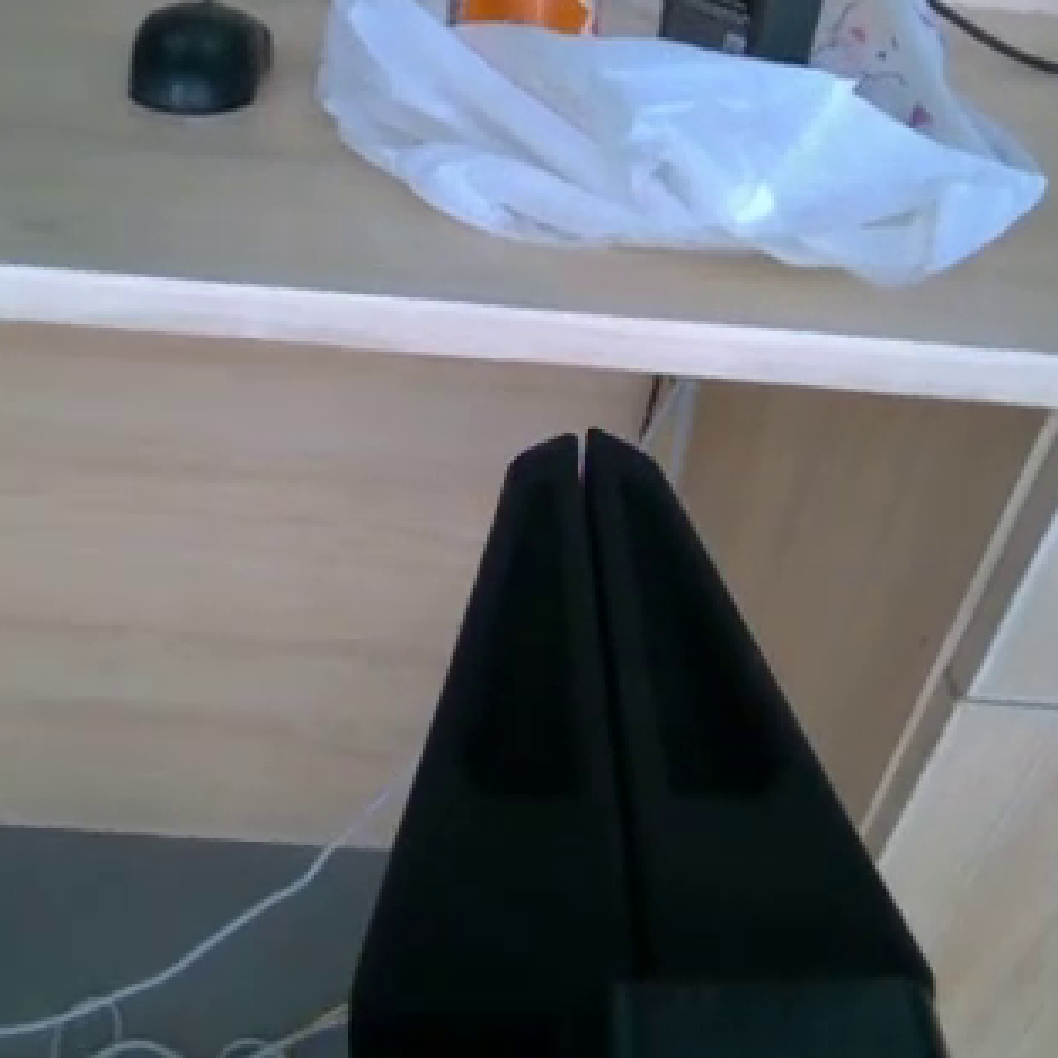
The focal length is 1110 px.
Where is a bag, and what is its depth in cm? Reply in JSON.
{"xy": [576, 140], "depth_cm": 32.9}
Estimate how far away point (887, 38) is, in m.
0.449
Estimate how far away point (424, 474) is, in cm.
89.2
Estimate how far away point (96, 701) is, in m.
1.063
